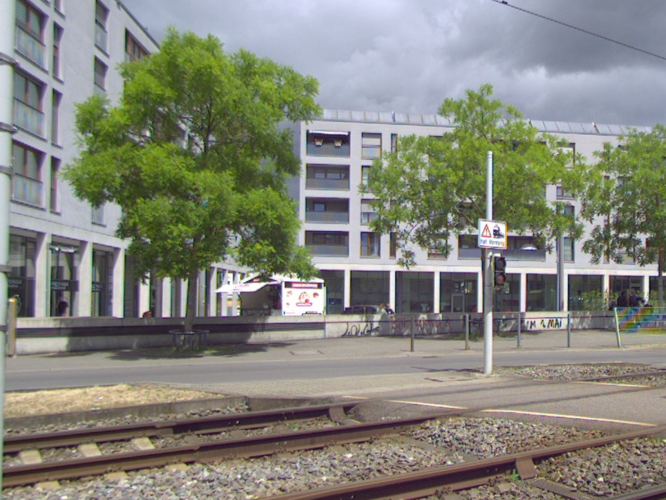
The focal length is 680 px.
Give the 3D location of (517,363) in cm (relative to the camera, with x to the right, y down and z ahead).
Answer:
(365, 215, 1304)

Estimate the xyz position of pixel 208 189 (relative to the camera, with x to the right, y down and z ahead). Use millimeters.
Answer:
(-2718, -1282, 15702)

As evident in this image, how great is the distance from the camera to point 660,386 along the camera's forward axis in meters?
9.85

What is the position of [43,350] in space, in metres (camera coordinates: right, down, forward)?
(-7.36, 2.52, 18.52)

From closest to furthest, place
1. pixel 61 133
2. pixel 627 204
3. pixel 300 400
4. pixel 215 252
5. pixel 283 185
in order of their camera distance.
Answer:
pixel 300 400 → pixel 215 252 → pixel 283 185 → pixel 627 204 → pixel 61 133

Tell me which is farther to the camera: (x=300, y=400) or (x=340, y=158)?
(x=340, y=158)

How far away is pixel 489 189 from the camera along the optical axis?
19.0m

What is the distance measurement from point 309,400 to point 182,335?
939cm

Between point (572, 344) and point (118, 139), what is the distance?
13.1m

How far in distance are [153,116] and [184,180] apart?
2.43 metres

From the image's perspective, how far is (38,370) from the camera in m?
14.1

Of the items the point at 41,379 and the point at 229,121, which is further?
the point at 229,121

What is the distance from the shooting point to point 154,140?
18.5 meters

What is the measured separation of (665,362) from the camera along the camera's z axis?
13.2 m

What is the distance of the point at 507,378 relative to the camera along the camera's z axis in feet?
36.9

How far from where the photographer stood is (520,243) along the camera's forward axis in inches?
2379

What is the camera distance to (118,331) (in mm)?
19547

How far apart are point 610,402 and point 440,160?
14.7 m

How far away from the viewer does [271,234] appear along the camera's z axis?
17.4m

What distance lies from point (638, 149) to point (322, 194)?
126 feet

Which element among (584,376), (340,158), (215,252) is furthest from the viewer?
(340,158)

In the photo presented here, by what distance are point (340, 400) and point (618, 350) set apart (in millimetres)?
9447
